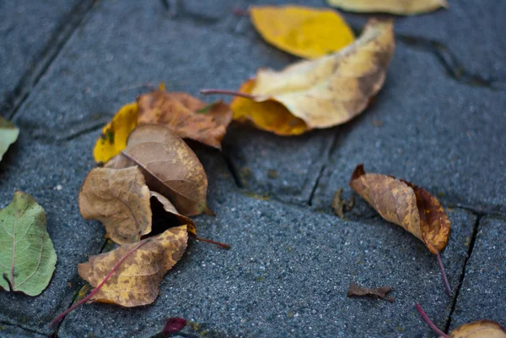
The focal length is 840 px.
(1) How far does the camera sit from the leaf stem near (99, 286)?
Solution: Estimated at 14.2in.
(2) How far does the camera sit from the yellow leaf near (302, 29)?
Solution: Estimated at 19.5in.
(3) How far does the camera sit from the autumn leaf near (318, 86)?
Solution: Estimated at 17.3in.
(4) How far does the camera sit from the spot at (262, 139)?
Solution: Estimated at 17.4in.
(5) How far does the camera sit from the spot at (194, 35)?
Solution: Estimated at 19.8in.
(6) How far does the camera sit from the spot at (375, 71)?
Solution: Estimated at 17.9in.
